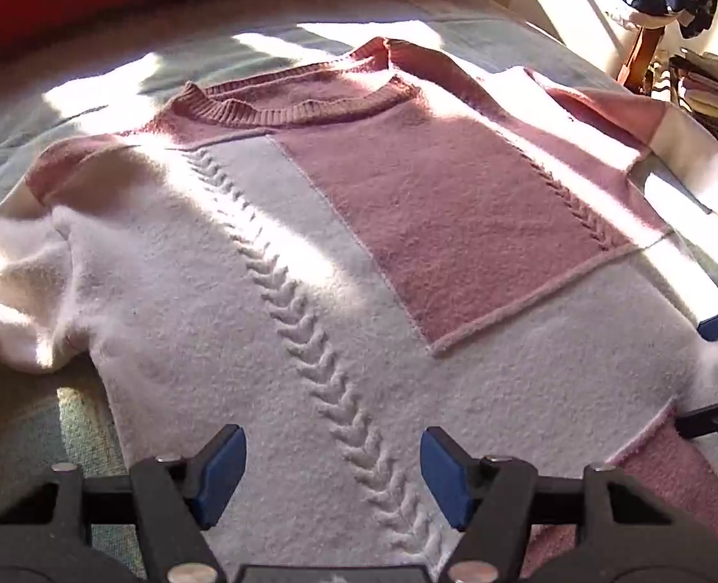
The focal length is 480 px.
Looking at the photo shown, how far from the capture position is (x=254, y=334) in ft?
0.726

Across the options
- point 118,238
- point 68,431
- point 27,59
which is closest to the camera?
point 68,431

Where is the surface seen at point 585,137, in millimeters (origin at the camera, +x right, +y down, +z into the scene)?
(222, -153, 412)

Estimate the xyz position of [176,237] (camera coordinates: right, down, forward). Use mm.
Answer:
(-100, -31, 250)

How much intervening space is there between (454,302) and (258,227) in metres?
0.116

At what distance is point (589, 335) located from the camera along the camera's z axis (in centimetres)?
25.7

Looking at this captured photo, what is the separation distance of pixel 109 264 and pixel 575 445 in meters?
0.258

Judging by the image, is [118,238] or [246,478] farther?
[118,238]

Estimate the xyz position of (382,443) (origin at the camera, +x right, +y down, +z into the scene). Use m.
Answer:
(0.011, 0.066, 0.201)

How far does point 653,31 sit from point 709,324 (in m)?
0.949

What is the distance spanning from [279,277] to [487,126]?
23.7 cm

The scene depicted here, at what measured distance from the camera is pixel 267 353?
0.712ft

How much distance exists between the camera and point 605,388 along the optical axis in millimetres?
237

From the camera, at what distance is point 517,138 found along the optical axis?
372 millimetres

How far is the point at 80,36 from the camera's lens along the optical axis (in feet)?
1.389

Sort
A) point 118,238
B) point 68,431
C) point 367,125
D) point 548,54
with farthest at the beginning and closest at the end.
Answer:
point 548,54, point 367,125, point 118,238, point 68,431

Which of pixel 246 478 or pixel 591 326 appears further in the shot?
pixel 591 326

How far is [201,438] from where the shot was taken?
186 mm

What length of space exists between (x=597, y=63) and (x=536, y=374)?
1.703m

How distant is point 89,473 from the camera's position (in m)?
0.170

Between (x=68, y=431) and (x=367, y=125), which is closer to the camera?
(x=68, y=431)

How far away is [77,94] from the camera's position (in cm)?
35.3

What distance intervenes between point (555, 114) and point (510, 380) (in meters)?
0.320
